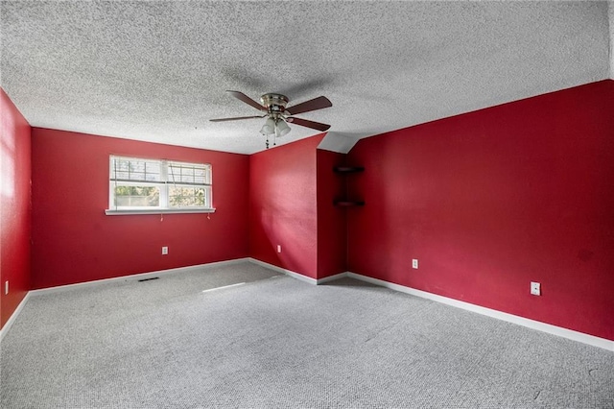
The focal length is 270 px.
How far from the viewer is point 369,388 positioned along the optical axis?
5.82 feet

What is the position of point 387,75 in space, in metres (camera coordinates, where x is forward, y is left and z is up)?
(2.14, -0.64, 1.03)

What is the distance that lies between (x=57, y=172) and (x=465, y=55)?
4.94 m

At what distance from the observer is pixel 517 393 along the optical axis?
1729 millimetres

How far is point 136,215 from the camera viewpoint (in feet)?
14.2

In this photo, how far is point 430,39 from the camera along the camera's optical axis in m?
1.67

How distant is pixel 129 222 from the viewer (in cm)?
427

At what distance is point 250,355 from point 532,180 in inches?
120

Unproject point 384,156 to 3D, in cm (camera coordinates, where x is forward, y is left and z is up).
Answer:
(390, -112, 69)

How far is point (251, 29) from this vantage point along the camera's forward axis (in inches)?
61.6

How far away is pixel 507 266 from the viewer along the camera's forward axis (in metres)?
2.78

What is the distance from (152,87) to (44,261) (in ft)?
10.1

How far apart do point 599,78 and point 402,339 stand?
8.93ft

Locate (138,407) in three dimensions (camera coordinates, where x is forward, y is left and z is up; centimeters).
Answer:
(161, 101, -122)

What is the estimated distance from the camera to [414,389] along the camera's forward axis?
1.77m

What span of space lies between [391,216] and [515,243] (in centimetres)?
144

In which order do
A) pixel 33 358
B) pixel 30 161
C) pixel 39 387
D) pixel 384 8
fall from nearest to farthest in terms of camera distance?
pixel 384 8, pixel 39 387, pixel 33 358, pixel 30 161

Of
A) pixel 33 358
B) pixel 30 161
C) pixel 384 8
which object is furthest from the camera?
pixel 30 161

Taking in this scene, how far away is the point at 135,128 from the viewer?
3.63 metres

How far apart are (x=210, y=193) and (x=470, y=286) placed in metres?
4.41

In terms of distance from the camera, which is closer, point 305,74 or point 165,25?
point 165,25

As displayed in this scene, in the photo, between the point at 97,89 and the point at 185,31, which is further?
the point at 97,89

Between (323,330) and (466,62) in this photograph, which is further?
(323,330)
